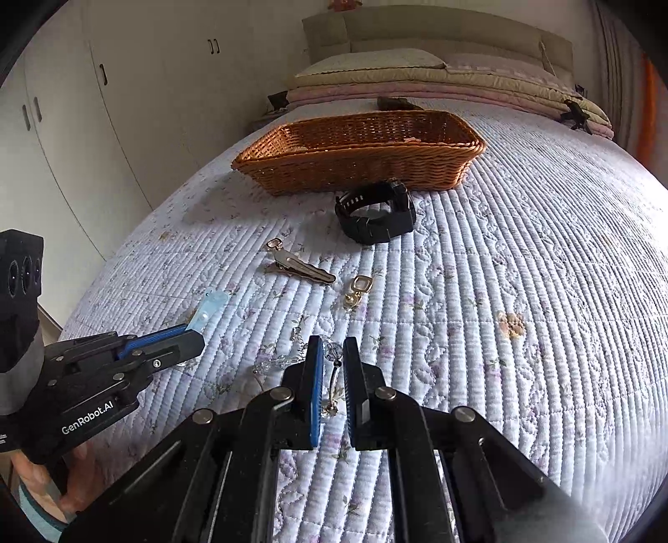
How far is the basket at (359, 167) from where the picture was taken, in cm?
around 24.8 centimeters
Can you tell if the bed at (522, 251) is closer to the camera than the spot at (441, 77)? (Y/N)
Y
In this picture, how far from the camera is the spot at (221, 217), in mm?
around 305 millimeters
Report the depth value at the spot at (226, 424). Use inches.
around 2.7 inches
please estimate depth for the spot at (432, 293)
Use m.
around 0.172 meters
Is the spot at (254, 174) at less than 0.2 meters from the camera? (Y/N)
N
